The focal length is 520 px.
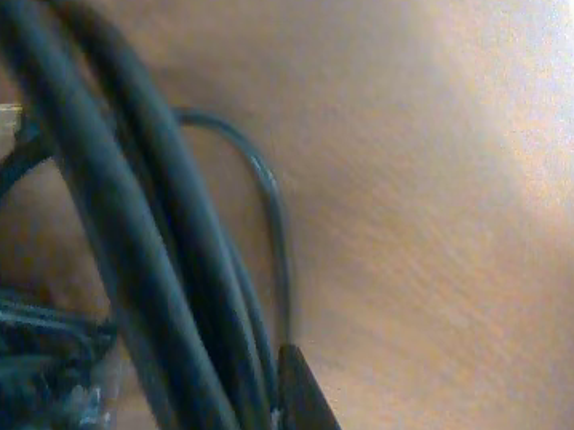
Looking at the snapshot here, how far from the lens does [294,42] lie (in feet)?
0.64

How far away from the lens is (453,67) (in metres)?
0.28

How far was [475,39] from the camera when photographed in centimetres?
28.7

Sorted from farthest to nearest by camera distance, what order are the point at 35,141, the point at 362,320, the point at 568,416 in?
the point at 568,416 > the point at 362,320 > the point at 35,141

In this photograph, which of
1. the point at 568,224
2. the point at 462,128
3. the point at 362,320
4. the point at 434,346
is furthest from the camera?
the point at 568,224

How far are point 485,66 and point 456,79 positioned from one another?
0.107ft

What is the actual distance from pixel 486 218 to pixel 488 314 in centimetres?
7.8

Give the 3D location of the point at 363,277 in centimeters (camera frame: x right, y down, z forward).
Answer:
(3.8, 3.1, 26.1)

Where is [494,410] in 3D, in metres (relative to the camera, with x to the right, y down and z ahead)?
(0.167, 0.157, 0.430)

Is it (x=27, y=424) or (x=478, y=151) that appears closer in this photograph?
(x=27, y=424)

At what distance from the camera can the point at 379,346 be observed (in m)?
0.29

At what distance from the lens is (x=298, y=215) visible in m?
0.22

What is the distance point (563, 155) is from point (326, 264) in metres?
0.28

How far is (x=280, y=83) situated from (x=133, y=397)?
0.12m

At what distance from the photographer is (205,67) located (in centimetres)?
17.1

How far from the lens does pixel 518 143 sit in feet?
1.16

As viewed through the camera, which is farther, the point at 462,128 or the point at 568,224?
the point at 568,224

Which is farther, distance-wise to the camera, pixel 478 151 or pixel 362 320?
pixel 478 151

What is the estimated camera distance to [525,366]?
45.9 centimetres

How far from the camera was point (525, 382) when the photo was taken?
0.47 meters

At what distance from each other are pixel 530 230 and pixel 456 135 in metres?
0.15

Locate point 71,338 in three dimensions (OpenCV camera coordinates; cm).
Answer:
(-6.4, 3.6, 15.3)
